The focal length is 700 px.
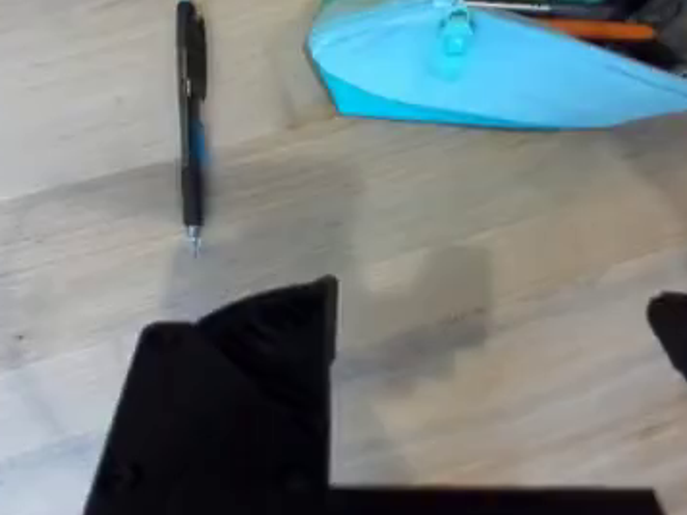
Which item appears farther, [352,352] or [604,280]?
[604,280]

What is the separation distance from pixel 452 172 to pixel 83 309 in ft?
0.768

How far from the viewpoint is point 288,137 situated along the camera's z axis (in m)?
0.418

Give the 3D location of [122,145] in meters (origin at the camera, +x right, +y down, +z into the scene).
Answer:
(-0.126, -0.064, 0.400)

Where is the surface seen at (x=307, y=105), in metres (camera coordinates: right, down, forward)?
(-0.021, -0.091, 0.419)

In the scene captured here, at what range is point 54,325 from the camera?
1.301 feet

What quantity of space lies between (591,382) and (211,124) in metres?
0.292

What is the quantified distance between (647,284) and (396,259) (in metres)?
0.172

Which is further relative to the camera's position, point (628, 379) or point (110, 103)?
point (628, 379)

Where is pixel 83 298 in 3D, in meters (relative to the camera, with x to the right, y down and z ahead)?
(-0.147, 0.023, 0.399)

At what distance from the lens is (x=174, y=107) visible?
40.5cm

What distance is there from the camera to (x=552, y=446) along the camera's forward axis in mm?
458

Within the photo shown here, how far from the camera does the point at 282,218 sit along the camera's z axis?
419mm

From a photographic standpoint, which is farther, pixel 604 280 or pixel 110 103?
pixel 604 280

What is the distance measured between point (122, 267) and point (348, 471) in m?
0.182

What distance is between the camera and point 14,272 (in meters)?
0.392

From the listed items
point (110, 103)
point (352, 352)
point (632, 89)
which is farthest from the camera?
point (352, 352)

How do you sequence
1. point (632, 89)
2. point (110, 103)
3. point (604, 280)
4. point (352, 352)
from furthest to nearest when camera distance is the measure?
1. point (604, 280)
2. point (352, 352)
3. point (110, 103)
4. point (632, 89)

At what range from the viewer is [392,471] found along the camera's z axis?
438mm

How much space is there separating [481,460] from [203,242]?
0.221m

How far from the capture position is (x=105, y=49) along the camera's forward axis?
0.396 metres

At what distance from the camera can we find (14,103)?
0.388m

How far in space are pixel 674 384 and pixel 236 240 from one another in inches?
12.04
